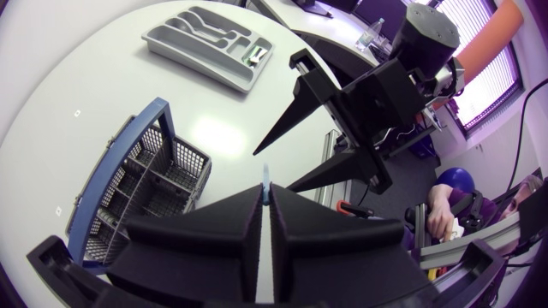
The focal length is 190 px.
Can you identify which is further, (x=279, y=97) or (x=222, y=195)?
(x=279, y=97)

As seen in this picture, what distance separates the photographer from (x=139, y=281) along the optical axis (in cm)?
2.6

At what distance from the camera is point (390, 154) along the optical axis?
5.770 feet

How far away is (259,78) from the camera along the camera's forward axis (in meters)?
0.56

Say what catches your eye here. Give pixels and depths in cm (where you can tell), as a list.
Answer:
- basket [138, 192]: 21.9 cm
- grey drawer organizer [206, 38]

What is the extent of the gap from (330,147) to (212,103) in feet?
1.05

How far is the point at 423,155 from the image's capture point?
6.927 feet

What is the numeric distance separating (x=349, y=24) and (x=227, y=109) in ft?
5.18

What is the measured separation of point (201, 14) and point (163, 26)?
0.20 m

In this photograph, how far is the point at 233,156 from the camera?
413 mm

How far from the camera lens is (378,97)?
4.91 inches

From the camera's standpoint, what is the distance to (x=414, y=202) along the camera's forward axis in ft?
5.67

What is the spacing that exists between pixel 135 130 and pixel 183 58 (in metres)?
0.36

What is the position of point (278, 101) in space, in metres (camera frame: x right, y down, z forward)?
(0.037, -0.109, 0.544)

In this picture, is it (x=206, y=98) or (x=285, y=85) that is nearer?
(x=206, y=98)

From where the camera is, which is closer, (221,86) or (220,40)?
(221,86)

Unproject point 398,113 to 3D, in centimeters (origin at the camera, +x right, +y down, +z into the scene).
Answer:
(8.9, -1.8, 10.7)

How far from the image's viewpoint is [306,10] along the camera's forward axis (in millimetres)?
1080
